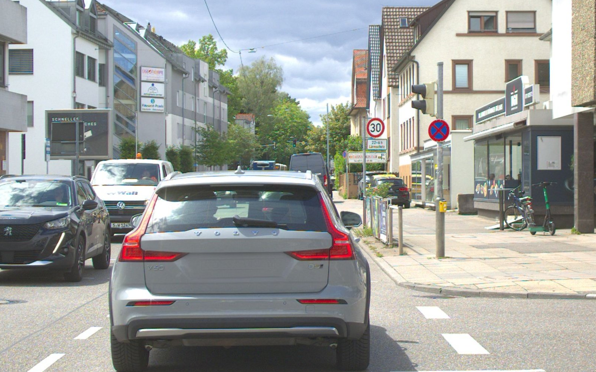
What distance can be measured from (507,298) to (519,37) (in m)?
51.7

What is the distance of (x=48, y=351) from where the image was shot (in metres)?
10.5

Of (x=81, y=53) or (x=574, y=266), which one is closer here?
(x=574, y=266)

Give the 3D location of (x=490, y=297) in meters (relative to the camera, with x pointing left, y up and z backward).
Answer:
(-2.42, -1.40, -16.09)

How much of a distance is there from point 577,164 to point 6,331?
23945 millimetres

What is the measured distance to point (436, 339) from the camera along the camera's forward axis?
11438 millimetres

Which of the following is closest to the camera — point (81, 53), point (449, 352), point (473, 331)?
point (449, 352)

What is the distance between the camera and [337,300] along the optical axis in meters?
8.26

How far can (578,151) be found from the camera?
3365cm

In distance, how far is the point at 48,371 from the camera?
9.43 meters

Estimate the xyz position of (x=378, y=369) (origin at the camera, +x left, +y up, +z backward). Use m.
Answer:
(-0.58, -1.30, -9.11)

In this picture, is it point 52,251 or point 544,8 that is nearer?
point 52,251

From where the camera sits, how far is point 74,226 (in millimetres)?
18353

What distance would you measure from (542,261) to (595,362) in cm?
1154

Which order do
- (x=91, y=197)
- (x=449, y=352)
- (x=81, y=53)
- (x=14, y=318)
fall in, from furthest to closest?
1. (x=81, y=53)
2. (x=91, y=197)
3. (x=14, y=318)
4. (x=449, y=352)

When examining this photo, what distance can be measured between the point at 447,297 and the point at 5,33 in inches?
1471

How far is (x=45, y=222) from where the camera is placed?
1825 cm

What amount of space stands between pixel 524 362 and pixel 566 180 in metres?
24.5

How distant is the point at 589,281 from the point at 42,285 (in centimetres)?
733

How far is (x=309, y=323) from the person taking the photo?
815 cm

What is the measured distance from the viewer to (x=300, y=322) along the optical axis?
8.13m

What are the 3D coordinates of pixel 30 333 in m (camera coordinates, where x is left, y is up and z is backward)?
(2.48, -1.36, -11.86)

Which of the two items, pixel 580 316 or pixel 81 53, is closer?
pixel 580 316
